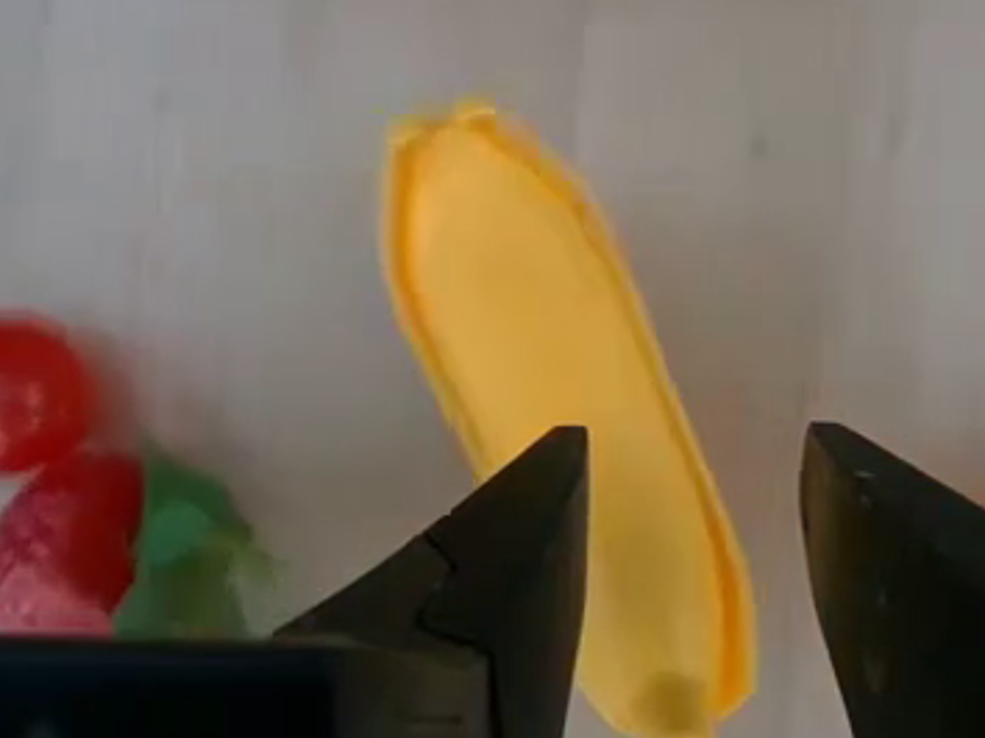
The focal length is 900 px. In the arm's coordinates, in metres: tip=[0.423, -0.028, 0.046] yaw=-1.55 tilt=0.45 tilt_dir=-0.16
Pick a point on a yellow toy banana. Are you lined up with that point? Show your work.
Yellow toy banana: at (524, 327)
Where the gripper would land: (661, 463)
Error right in the picture ~ -0.019 m
Error up in the picture ~ 0.018 m
Picture right, in the arm's axes = (cos(yaw), sin(yaw)) = (cos(-1.55), sin(-1.55)) = (0.021, -1.000)
Picture up, in the arm's axes = (-sin(yaw), cos(yaw)) = (1.000, 0.021)
Move = error right * picture right + error up * picture up = -0.019 * (0.021, -1.000) + 0.018 * (1.000, 0.021) = (0.018, 0.019) m
New position = tip + move = (0.423, -0.028) + (0.018, 0.019) = (0.441, -0.009) m
Distance to move = sqrt(0.018**2 + 0.019**2) = 0.026 m
Lined up (within 0.02 m)? 0.026 >= 0.02, so no
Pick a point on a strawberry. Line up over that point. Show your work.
Strawberry: at (57, 550)
Where the gripper would land: (661, 463)
Error right in the picture ~ -0.082 m
Error up in the picture ~ -0.011 m
Picture right, in the arm's axes = (cos(yaw), sin(yaw)) = (cos(-1.55), sin(-1.55)) = (0.021, -1.000)
Picture up, in the arm's axes = (-sin(yaw), cos(yaw)) = (1.000, 0.021)
Move = error right * picture right + error up * picture up = -0.082 * (0.021, -1.000) + (-0.011) * (1.000, 0.021) = (-0.013, 0.082) m
New position = tip + move = (0.423, -0.028) + (-0.013, 0.082) = (0.410, 0.054) m
Distance to move = sqrt((-0.013)**2 + 0.082**2) = 0.083 m
Already lined up (within 0.02 m)? 0.083 >= 0.02, so no
